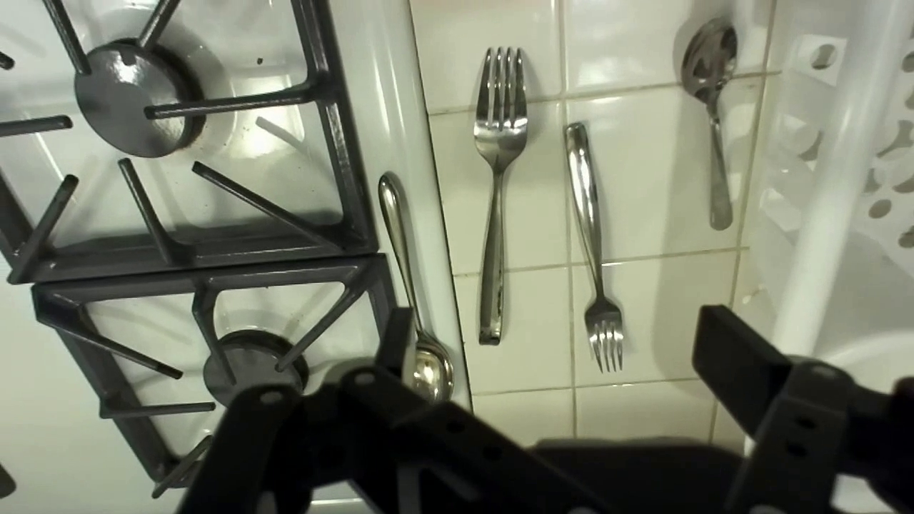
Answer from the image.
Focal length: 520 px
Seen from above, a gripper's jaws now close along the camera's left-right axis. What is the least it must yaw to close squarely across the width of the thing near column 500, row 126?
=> Approx. 5 degrees
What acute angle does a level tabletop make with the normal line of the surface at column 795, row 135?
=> Approx. 60 degrees
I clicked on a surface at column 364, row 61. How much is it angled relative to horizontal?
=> Approx. 5 degrees
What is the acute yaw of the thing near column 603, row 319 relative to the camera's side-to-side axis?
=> Approx. 73 degrees
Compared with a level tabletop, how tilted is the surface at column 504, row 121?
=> Approx. 5 degrees
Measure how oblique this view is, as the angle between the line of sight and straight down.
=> Approx. 30 degrees
